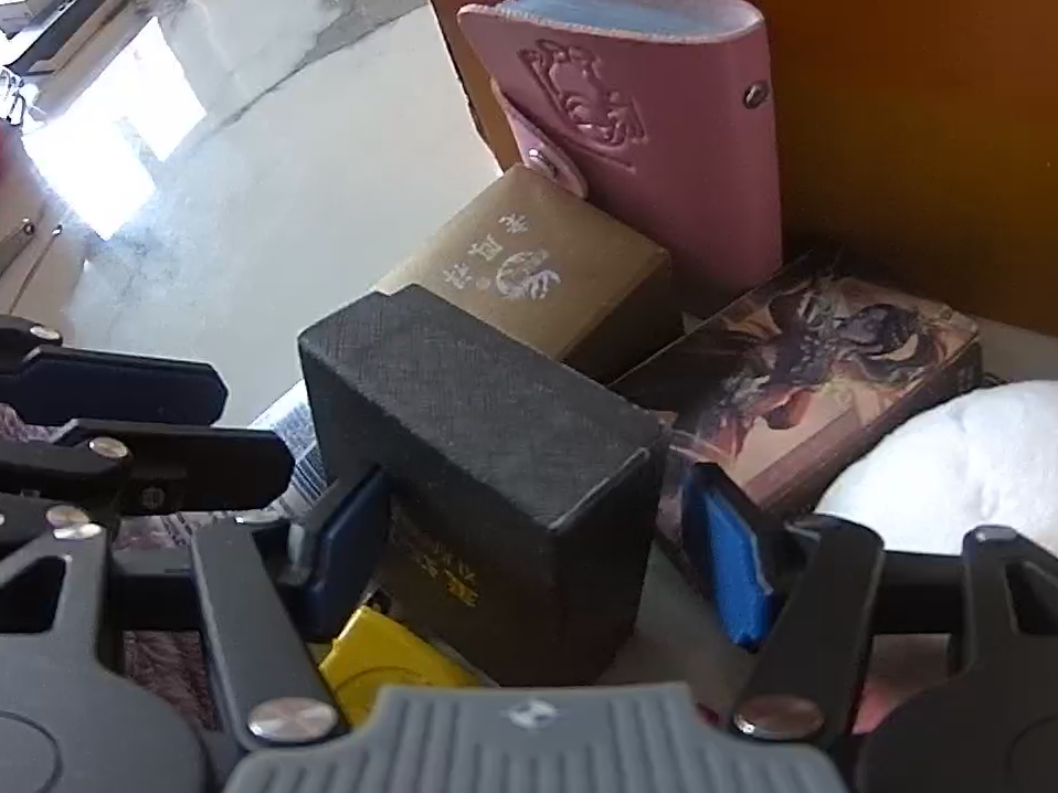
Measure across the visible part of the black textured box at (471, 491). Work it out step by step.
Real size ≈ 7.0 cm
Edge pixels: (309, 404), (642, 583)
Size in the image = √((642 − 309)² + (583 − 404)²) = 378 px
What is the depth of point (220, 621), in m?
0.070
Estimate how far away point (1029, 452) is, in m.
0.124
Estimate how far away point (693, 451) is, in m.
0.176
